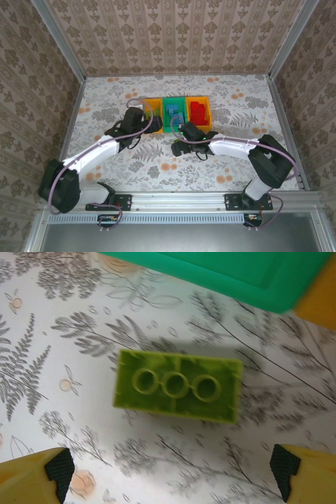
> Give the two-axis move, ignoring depth, that centers the gripper on the loose green brick at pixel [178, 386].
A: right by 0.004 metres, then up by 0.022 metres
B: right by 0.004 metres, then down by 0.022 metres
A
